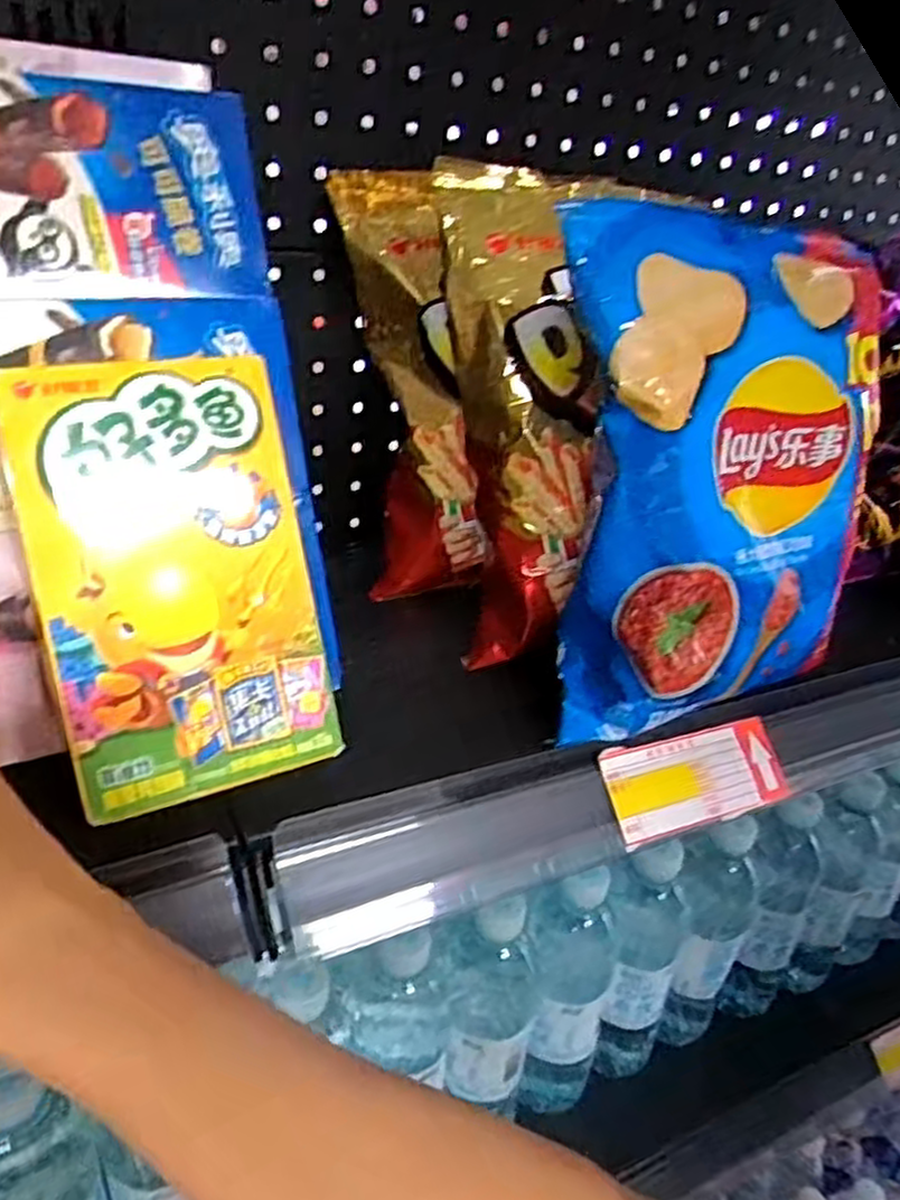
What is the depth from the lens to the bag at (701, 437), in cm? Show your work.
Opposite edges: (621, 197), (621, 742)
Real size parallel to the image plane ≈ 22.7 cm
Size in pixels = 742 - 197 = 545 px
Focal length ≈ 830 px
Depth = focal length * real size / size in pixels = 830 * 22.7 / 545 = 34.6 cm
